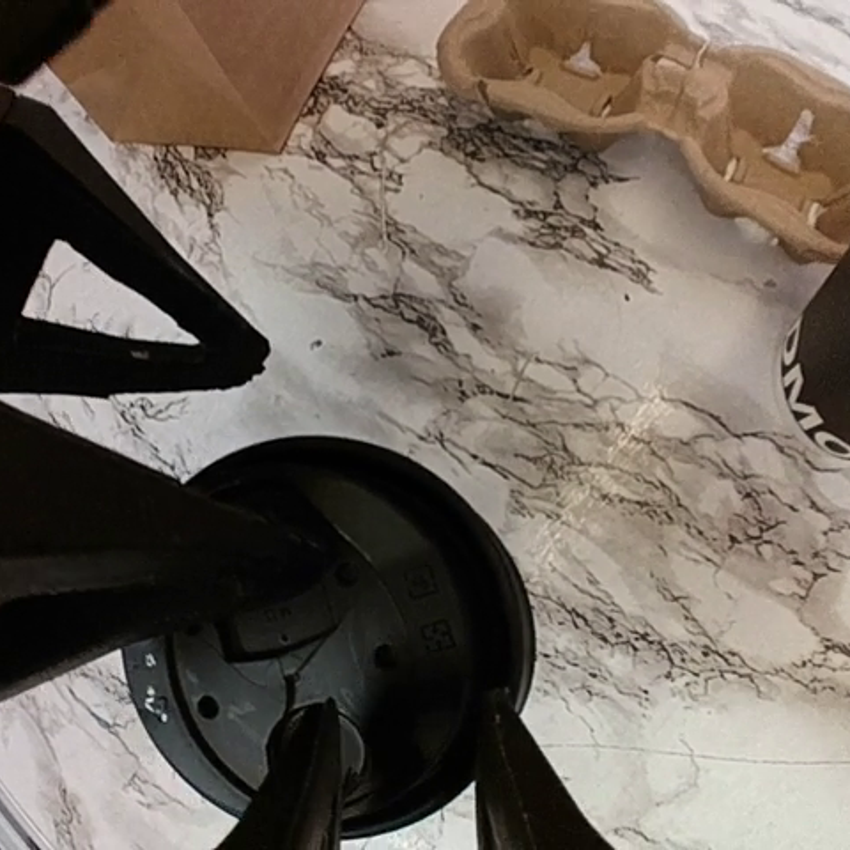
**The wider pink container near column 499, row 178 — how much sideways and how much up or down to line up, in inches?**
This photo doesn't show any wider pink container.

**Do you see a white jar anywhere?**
no

